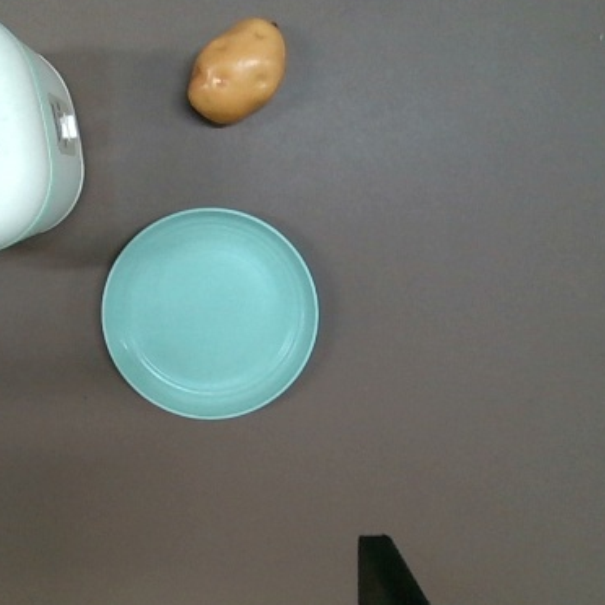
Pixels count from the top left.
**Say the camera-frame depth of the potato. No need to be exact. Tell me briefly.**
It's about 500 millimetres away.

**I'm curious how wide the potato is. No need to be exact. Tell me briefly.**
Somewhere near 89 millimetres.

